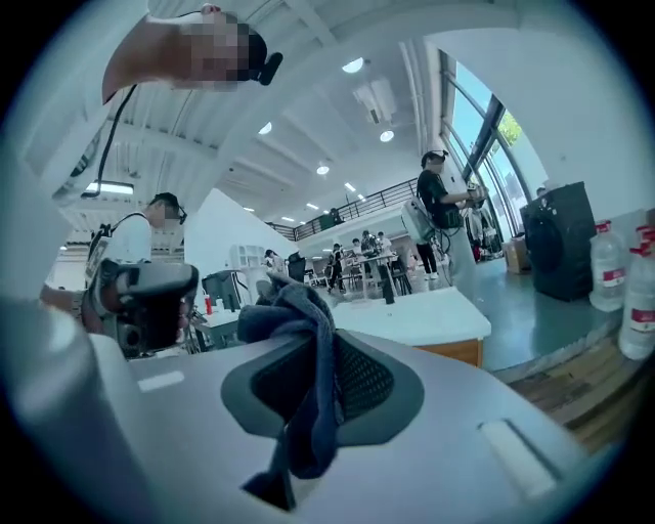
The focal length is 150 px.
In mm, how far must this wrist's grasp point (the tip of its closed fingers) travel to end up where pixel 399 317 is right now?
498

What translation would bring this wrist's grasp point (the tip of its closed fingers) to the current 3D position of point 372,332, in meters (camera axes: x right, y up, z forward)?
(0.142, -0.186, 0.345)

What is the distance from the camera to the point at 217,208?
3.69 m

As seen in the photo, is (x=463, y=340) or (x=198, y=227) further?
(x=198, y=227)

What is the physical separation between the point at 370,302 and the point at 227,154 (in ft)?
7.78

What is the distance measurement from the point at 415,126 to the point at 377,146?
6.182ft

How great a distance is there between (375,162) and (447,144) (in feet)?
10.35

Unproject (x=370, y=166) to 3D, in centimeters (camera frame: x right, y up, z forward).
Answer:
(190.0, 413.3, 634.5)

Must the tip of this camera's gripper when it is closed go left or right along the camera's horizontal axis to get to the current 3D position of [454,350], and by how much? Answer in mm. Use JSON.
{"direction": "right", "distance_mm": 307}

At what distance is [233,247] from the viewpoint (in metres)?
3.87

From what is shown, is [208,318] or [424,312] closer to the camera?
[424,312]

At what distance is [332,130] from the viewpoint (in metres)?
5.18

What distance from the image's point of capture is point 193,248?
8.792 feet

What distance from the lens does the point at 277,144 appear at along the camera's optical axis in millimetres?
5541

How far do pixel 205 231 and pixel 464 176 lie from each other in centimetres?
738.2

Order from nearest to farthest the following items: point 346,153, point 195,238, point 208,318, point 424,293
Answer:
1. point 424,293
2. point 208,318
3. point 195,238
4. point 346,153

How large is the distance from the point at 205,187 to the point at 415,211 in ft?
9.95

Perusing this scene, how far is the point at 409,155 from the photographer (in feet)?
18.17

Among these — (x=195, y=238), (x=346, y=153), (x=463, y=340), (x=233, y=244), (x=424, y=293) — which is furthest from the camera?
(x=346, y=153)

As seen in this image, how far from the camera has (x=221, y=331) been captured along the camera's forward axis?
0.93 meters

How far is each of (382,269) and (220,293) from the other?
9.201 feet

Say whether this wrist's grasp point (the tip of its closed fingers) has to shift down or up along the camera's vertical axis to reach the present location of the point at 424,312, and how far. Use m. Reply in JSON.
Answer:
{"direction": "down", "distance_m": 0.142}

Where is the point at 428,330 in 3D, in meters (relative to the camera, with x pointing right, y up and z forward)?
(0.266, -0.197, 0.350)

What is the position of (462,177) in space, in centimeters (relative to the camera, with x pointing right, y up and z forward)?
(417.1, 249.0, 364.1)

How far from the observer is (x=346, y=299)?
3764mm

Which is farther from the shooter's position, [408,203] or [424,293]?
[408,203]

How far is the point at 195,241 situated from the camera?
9.126ft
